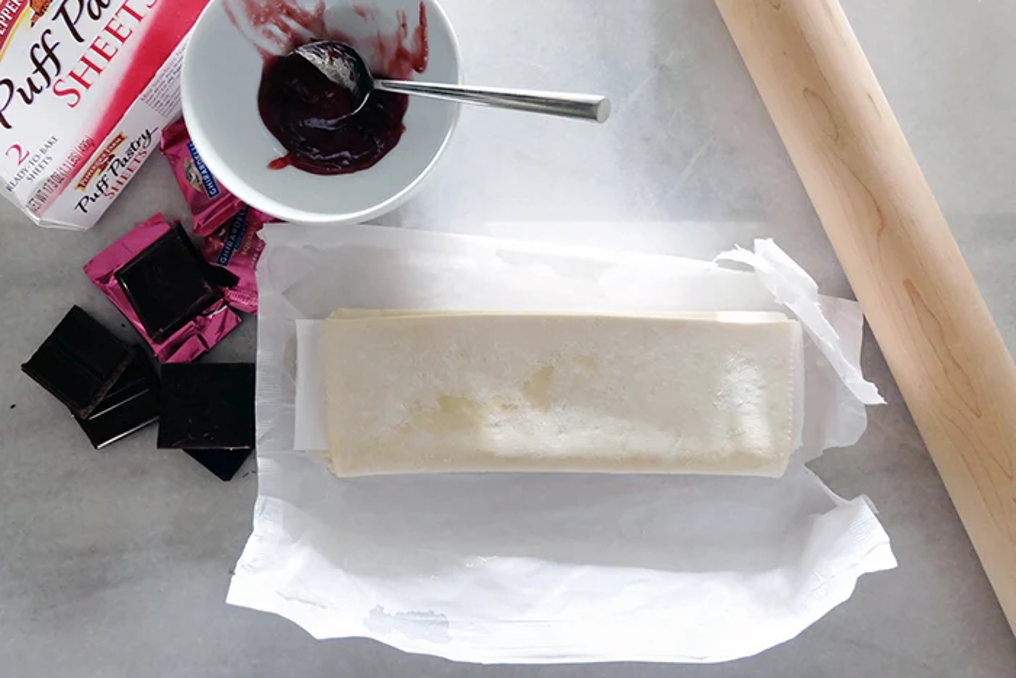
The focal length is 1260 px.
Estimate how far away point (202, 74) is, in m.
0.598
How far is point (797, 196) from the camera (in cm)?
67.7
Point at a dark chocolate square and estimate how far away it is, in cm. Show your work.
Location: (167, 285)
Edge pixels: (161, 340), (174, 225)
Apparent size = √((174 - 161)² + (340 - 225)²) = 116 px
Actual size ≈ 5.9 cm
Depth = focal length × actual size / apparent size = 1260 × 5.9 / 116 = 64.1 cm
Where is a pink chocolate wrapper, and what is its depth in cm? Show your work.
Location: (115, 293)
Edge pixels: (109, 246), (208, 350)
Apparent size = √((208 - 109)² + (350 - 246)²) = 144 px
Actual size ≈ 7.5 cm
Depth = focal length × actual size / apparent size = 1260 × 7.5 / 144 = 65.6 cm
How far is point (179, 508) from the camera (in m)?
0.671
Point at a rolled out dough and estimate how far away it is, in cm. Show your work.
Location: (559, 392)
Edge pixels: (328, 392), (794, 392)
Apparent size = 794 - 328 = 466 px
Actual size ≈ 23.6 cm
Depth = focal length × actual size / apparent size = 1260 × 23.6 / 466 = 63.8 cm
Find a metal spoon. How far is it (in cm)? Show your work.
Location: (482, 96)
Edge pixels: (293, 52), (607, 113)
Apparent size = √((607 - 293)² + (113 - 52)²) = 320 px
Actual size ≈ 15.0 cm
Depth = focal length × actual size / apparent size = 1260 × 15.0 / 320 = 59.1 cm
